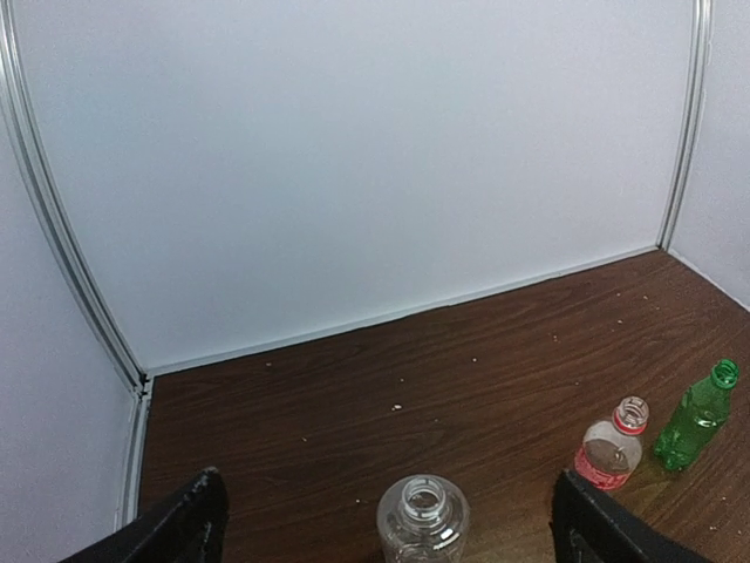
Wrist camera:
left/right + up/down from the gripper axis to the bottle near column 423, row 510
Right: 2.3 centimeters; down: 13.4 centimeters.
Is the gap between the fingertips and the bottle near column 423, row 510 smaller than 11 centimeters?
No.
